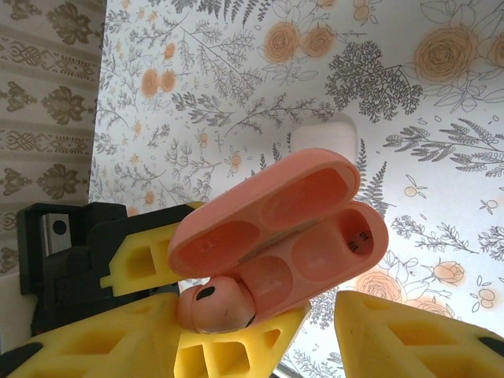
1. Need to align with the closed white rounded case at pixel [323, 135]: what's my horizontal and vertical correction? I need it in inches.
right 2.3 inches; up 0.0 inches
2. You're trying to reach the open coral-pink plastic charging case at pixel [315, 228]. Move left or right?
right
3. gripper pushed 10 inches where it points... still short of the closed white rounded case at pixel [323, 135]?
no
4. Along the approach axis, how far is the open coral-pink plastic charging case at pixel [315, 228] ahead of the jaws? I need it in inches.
0.3 inches
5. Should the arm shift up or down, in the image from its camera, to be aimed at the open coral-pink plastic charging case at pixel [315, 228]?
up
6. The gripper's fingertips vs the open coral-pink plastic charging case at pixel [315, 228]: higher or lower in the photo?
lower
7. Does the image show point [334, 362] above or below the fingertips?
below
